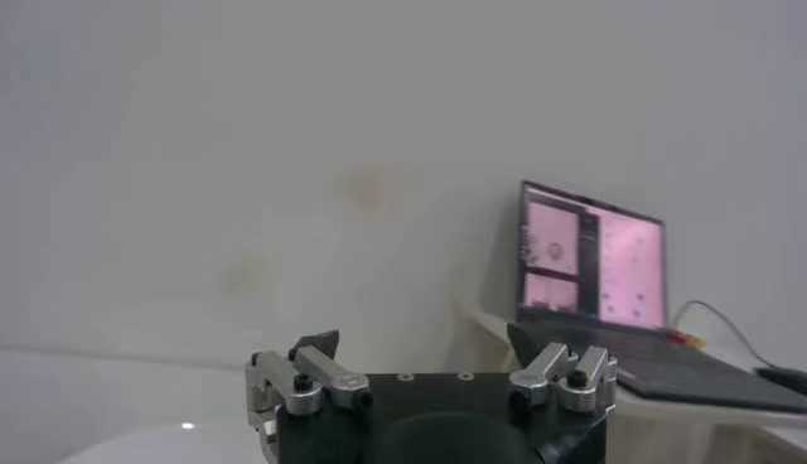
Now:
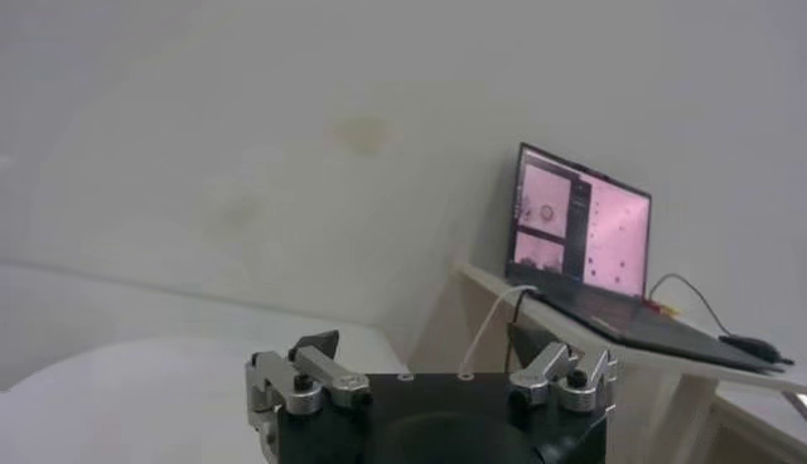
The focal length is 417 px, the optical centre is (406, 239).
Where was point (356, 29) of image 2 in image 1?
[346, 84]
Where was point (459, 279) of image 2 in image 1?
[468, 327]
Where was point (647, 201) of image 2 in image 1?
[660, 227]
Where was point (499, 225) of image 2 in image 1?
[507, 267]
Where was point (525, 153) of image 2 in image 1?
[527, 191]
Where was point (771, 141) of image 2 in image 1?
[782, 156]
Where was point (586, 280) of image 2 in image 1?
[603, 317]
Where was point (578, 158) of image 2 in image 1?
[582, 191]
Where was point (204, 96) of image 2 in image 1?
[199, 163]
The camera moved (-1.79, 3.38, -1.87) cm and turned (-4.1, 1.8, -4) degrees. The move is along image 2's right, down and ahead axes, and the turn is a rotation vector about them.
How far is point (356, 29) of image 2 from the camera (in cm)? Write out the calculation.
In image 1: (346, 84)
Lens distortion: small
Without the rotation = (346, 84) rotated by (4.1, -1.8, 4) degrees = (343, 44)
Parallax in y = 44 - 29 = 15 px
Pixels from centre = 44 - 239 = -195 px
Depth = (focal length × move down - pixels from centre × move ahead) / parallax = (417 × 3.38 - (-195) × (-1.87)) / 15 = (1409.46 - 364.65) / 15 = 1044.81 / 15 = 69.7 cm
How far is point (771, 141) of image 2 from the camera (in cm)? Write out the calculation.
In image 1: (782, 156)
Lens distortion: small
Without the rotation = (782, 156) rotated by (4.1, -1.8, 4) degrees = (770, 153)
Parallax in y = 153 - 141 = 12 px
Pixels from centre = 153 - 239 = -86 px
Depth = (focal length × move down - pixels from centre × move ahead) / parallax = (417 × 3.38 - (-86) × (-1.87)) / 12 = (1409.46 - 160.82) / 12 = 1248.64 / 12 = 104.1 cm
